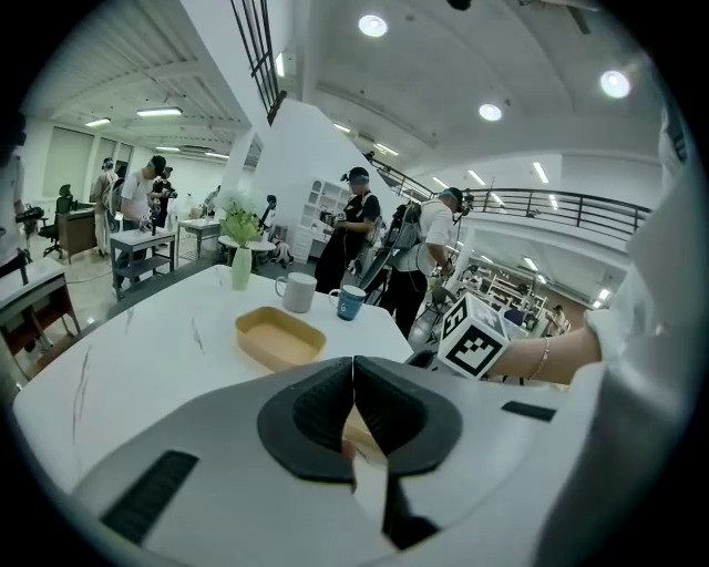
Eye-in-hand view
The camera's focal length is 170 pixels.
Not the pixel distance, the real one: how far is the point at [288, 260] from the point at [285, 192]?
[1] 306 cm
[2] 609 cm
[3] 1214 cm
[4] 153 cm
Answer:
[4] 153 cm
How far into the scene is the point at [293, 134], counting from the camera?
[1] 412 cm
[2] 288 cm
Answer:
[2] 288 cm
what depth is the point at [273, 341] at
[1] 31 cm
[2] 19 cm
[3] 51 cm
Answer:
[1] 31 cm
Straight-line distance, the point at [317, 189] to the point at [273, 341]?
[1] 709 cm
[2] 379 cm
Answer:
[2] 379 cm
